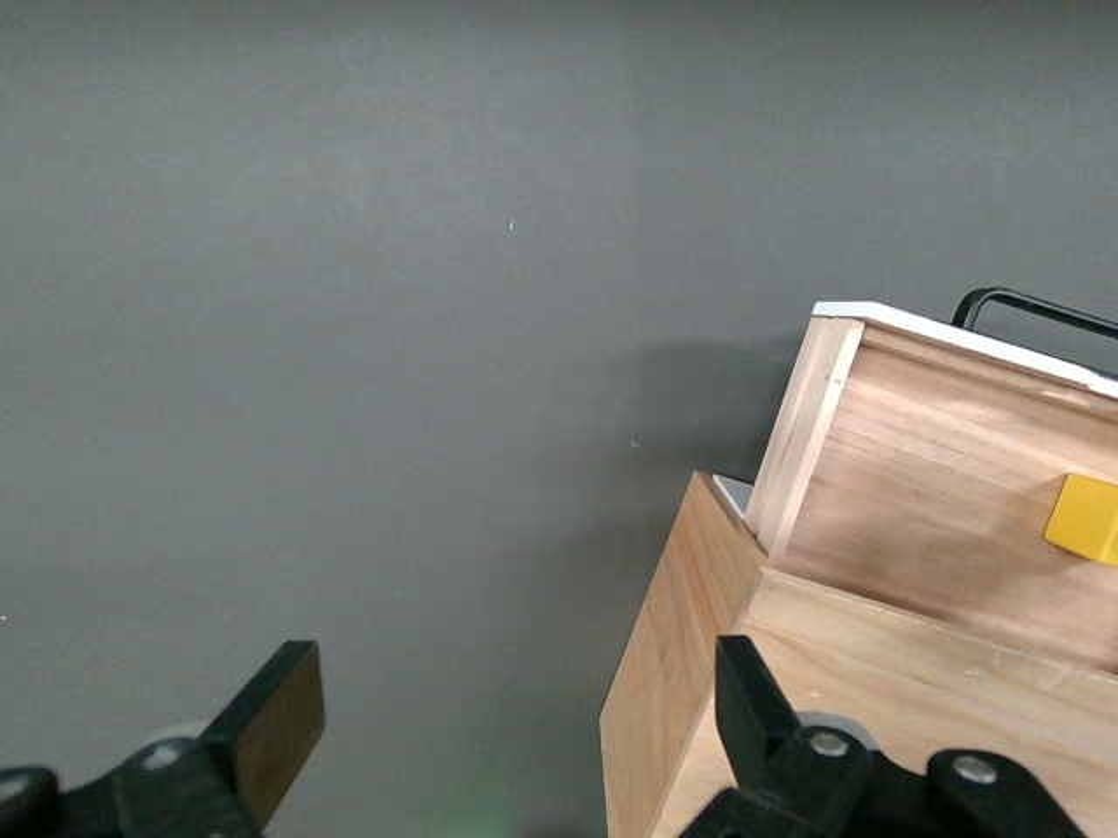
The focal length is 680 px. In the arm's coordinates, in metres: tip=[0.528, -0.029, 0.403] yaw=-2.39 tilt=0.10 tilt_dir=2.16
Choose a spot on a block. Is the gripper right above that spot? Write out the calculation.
Block: at (1082, 519)
Going straight down, the gripper lands at: (560, 406)
Gap right in the image ≈ 0.333 m
Gap up in the image ≈ -0.052 m
Image right, in the arm's axes = (cos(yaw), sin(yaw)) = (cos(-2.39), sin(-2.39)) = (-0.731, -0.683)
Image up, in the arm's axes = (-sin(yaw), cos(yaw)) = (0.683, -0.731)
Move = gap right * image right + gap up * image up = 0.333 * (-0.731, -0.683) + (-0.052) * (0.683, -0.731) = (-0.279, -0.189) m
Goal = tip + move = (0.528, -0.029) + (-0.279, -0.189) = (0.249, -0.218) m
Length of the move = sqrt((-0.279)^2 + (-0.189)^2) = 0.337 m
Lined up (within 0.02 m)? 0.337 >= 0.02, so no
